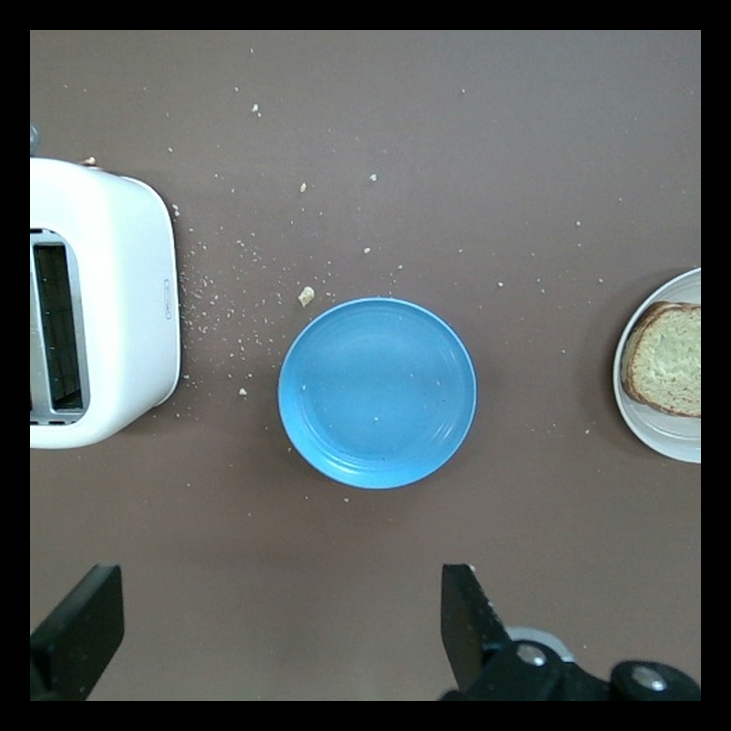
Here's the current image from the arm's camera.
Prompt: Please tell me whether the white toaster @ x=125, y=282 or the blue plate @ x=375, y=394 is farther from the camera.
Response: the blue plate

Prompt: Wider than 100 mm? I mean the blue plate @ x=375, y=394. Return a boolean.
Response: true

